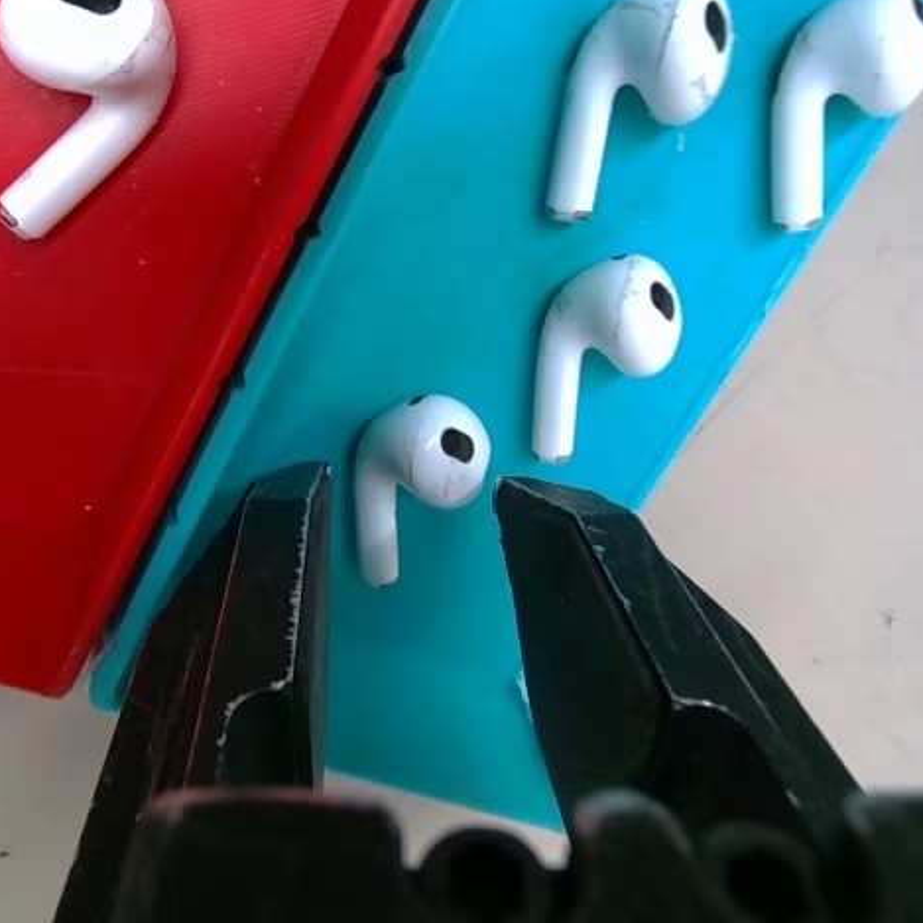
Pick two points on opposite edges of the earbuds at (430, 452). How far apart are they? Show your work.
Real span ≈ 2.2 cm
Endpoints: (357, 528), (471, 411)
Span in the image = √((471 − 357)² + (528 − 411)²) = 163 px
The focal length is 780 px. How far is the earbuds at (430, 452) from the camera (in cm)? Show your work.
Depth = focal length × real span / span in the image = 780 × 2.2 / 163 = 10.5 cm
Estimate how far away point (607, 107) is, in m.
0.100
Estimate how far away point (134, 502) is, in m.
0.086
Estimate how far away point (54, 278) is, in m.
0.094
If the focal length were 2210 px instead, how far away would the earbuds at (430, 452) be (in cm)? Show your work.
Depth = focal length × real span / span in the image = 2210 × 2.2 / 163 = 29.8 cm
